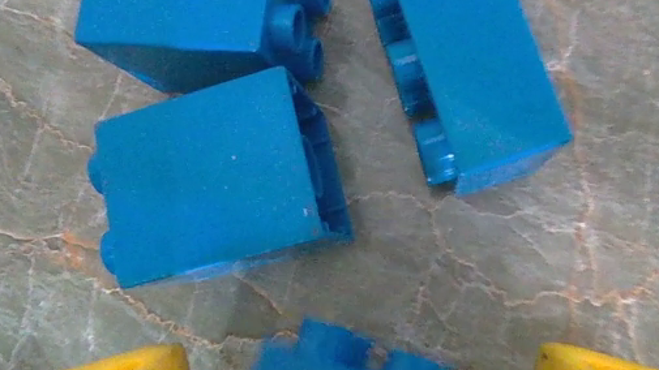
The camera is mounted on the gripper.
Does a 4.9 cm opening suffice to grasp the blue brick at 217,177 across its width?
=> Yes
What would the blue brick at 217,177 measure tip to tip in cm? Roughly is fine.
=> About 5 cm
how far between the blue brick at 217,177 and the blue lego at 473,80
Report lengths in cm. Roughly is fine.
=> About 5 cm
